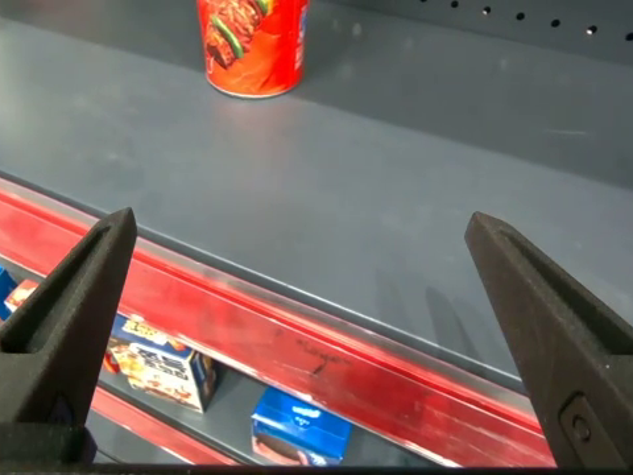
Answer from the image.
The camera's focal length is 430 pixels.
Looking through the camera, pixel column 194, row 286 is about 17 cm away.
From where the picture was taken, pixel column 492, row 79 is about 29 cm away.
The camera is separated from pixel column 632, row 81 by 29 cm.
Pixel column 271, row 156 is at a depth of 22 cm.
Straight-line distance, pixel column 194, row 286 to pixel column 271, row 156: 8 cm.
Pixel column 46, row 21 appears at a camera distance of 29 cm.
